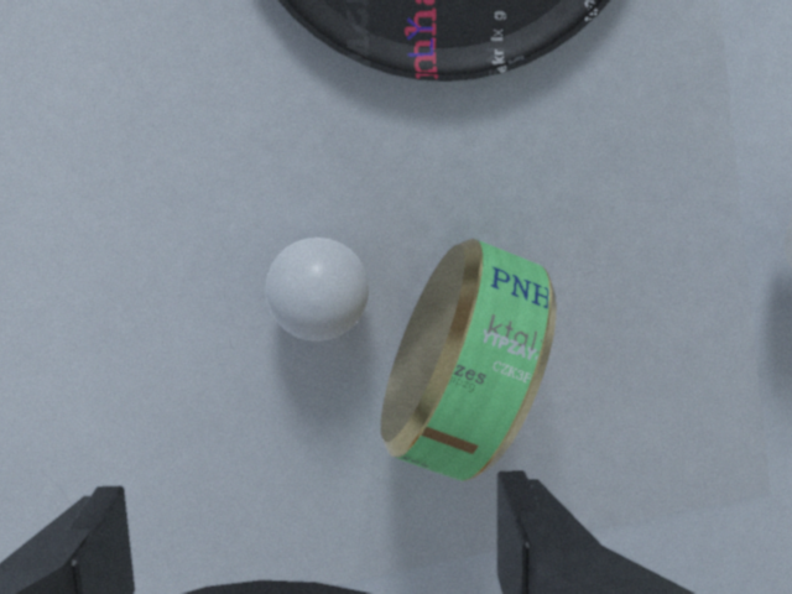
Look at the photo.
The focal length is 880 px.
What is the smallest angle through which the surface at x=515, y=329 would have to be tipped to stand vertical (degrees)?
54
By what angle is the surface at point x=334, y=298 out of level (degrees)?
20
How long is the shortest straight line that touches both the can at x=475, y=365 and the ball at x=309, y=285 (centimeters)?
2.1
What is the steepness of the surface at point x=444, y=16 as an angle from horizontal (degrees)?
0
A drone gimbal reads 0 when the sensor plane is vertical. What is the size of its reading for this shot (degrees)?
75
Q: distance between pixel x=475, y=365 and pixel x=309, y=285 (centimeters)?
7.2
